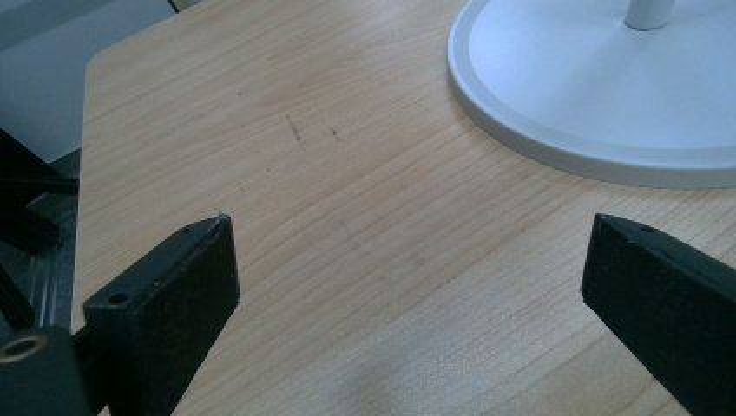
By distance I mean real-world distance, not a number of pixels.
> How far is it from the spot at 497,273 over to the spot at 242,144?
Approx. 0.176 metres.
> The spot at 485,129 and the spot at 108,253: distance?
Approx. 0.224 metres.
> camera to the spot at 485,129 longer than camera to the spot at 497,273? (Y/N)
Y.
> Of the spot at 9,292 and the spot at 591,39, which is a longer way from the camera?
The spot at 9,292.
